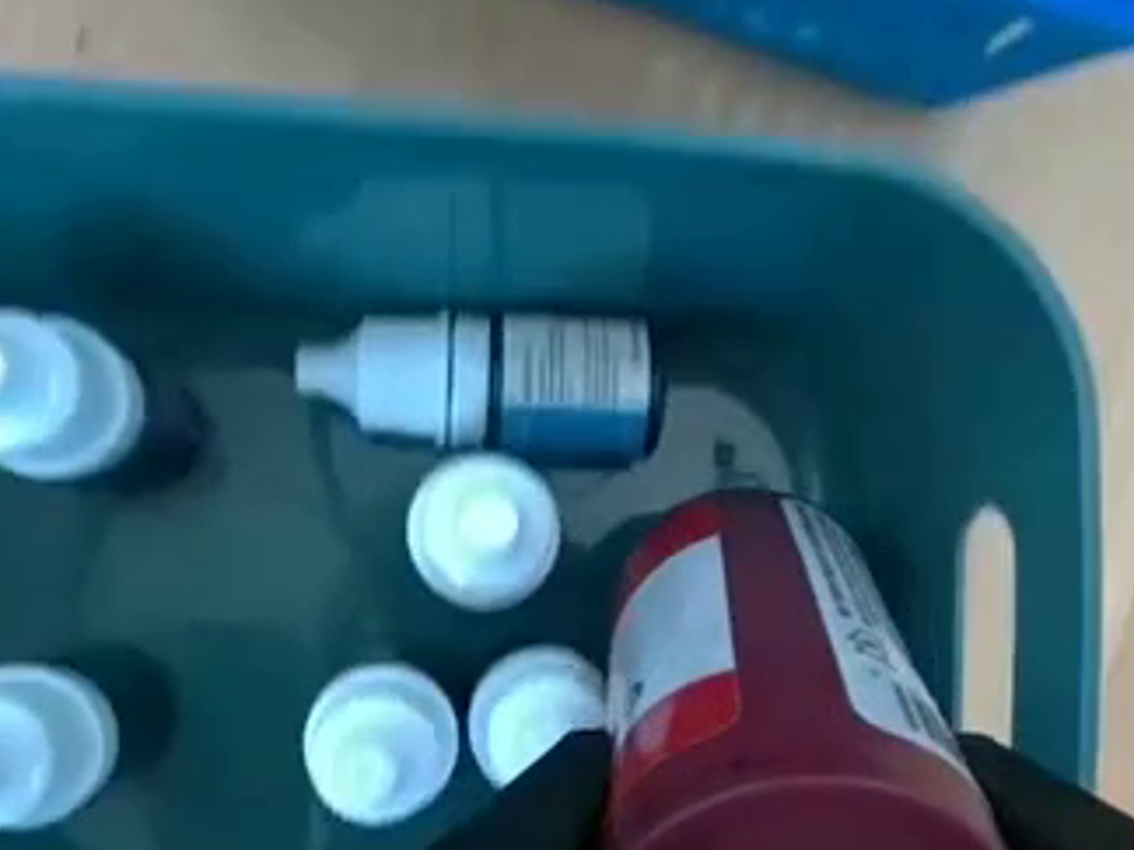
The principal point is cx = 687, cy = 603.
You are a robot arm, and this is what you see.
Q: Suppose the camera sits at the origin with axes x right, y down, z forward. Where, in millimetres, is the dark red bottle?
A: (8, 13, 77)
